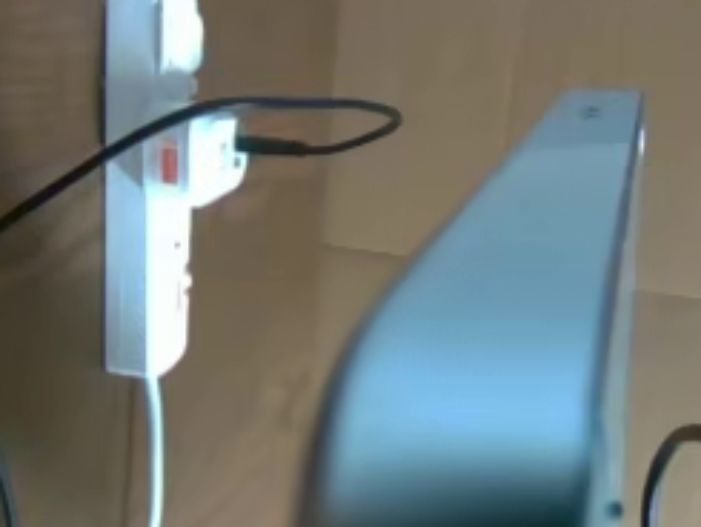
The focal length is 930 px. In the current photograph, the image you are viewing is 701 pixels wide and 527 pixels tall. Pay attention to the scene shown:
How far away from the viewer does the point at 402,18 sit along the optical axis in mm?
882

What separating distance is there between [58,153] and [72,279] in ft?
0.21

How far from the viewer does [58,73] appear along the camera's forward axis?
45.7cm

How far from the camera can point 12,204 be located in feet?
1.41

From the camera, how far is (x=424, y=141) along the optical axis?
0.89 m

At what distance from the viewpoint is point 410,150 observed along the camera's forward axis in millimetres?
897

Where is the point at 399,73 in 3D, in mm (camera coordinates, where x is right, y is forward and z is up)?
(49, 889, 175)

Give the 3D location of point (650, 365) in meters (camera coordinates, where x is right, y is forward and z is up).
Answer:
(0.290, 0.862, -0.097)

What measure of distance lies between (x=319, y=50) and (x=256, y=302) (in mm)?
239

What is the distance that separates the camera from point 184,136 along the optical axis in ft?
1.56

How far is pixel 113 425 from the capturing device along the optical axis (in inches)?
21.40

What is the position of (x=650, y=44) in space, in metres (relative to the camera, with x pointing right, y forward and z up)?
(0.271, 0.826, 0.197)

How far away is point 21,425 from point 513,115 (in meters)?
0.55

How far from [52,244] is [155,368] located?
0.335ft

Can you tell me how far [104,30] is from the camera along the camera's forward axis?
492mm

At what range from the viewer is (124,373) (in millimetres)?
529

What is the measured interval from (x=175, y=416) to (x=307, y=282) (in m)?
0.30
